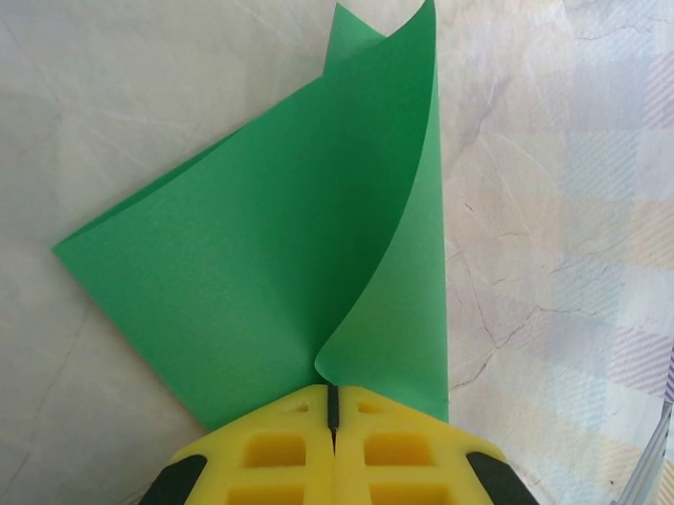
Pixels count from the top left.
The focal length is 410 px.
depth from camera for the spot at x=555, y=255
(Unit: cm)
18.2cm
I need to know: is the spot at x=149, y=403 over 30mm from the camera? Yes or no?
yes
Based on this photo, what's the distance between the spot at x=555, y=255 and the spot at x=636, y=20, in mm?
139mm
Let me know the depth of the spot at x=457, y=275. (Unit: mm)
128mm
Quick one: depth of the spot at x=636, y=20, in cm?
21.2cm
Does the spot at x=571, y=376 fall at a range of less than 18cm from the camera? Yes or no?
no
